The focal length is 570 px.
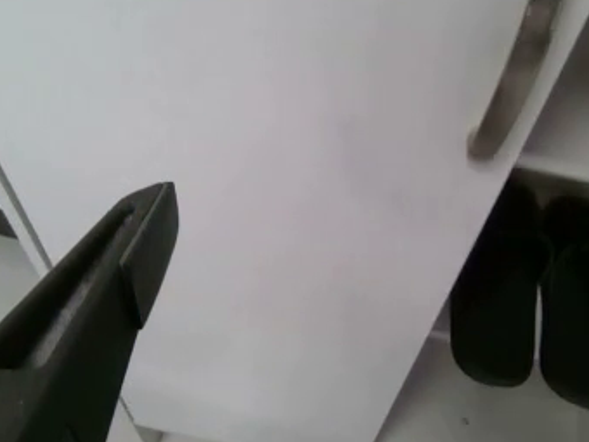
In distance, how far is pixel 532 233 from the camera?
0.47m

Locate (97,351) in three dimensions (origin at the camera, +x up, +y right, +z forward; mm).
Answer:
(-20, -30, 92)

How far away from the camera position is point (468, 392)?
0.62 m

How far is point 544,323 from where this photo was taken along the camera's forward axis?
0.43 metres

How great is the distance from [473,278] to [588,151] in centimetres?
16.8

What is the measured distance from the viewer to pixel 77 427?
0.275 ft

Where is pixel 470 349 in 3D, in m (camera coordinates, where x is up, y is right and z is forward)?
(-0.099, 0.137, 0.426)

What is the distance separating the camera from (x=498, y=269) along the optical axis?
0.46 meters

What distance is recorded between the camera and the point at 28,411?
72 millimetres

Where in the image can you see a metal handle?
(529,39)

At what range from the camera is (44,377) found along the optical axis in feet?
0.25

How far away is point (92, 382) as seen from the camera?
89 millimetres

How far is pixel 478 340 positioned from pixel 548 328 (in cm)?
5.8
